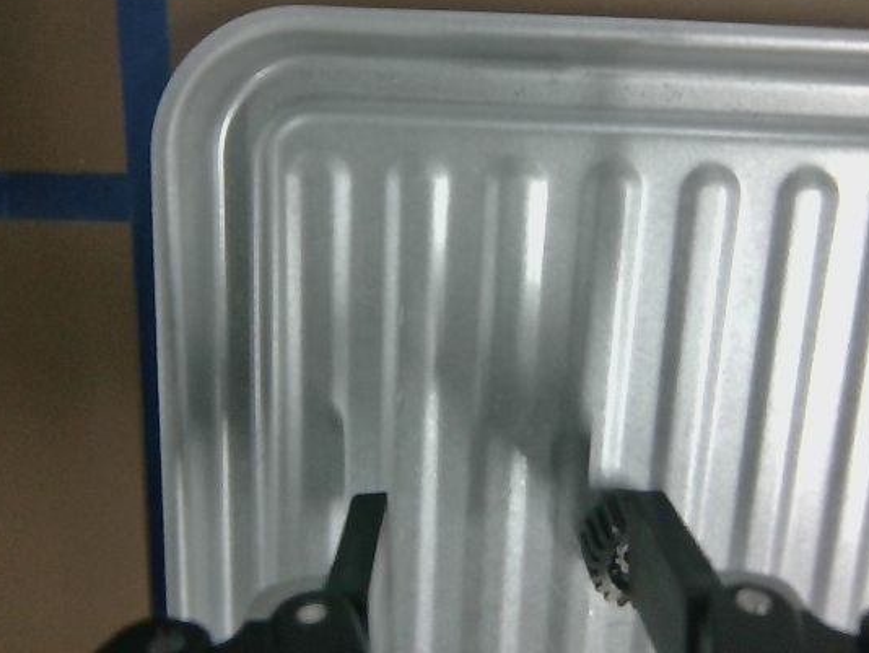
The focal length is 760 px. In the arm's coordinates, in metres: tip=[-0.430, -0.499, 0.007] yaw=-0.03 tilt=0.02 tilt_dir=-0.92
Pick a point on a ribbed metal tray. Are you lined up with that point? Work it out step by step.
Ribbed metal tray: pixel (490, 266)
Going straight down, the gripper lands at: (502, 504)
Error right in the image ≈ -0.002 m
Error up in the image ≈ 0.056 m
Image right, in the arm's axes = (cos(yaw), sin(yaw)) = (cos(-0.03), sin(-0.03)) = (1.000, -0.030)
Image up, in the arm's axes = (-sin(yaw), cos(yaw)) = (0.030, 1.000)
Move = error right × image right + error up × image up = -0.002 × (1.000, -0.030) + 0.056 × (0.030, 1.000) = (0.000, 0.056) m
New position = tip + move = (-0.430, -0.499) + (0.000, 0.056) = (-0.430, -0.443) m
Distance to move = √(0.000² + 0.056²) = 0.056 m
Lined up (within 0.02 m)? 0.056 ≥ 0.02, so no
